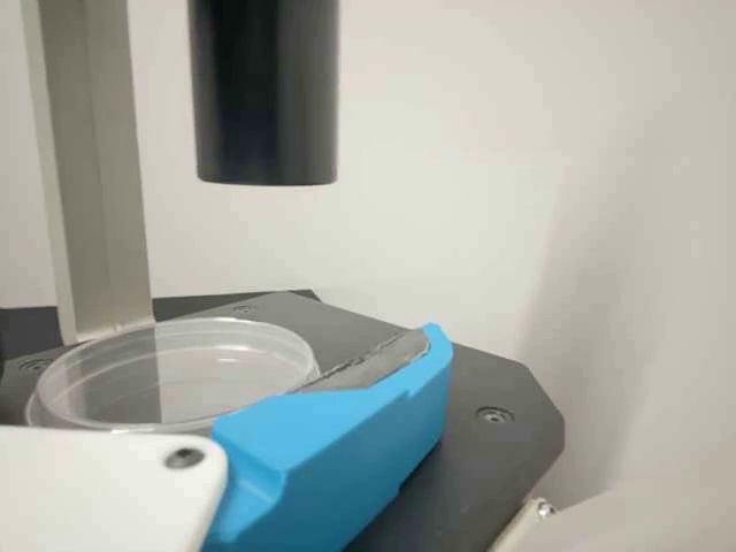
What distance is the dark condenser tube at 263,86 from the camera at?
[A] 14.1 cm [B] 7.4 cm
[A]

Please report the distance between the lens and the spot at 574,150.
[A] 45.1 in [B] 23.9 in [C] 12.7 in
[C]

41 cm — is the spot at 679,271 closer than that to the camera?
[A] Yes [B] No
[A]

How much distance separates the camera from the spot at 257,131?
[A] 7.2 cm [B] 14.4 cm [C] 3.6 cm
[B]

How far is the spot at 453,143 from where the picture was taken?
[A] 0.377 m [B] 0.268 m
[A]

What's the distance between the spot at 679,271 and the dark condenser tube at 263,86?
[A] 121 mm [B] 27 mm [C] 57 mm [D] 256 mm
[D]

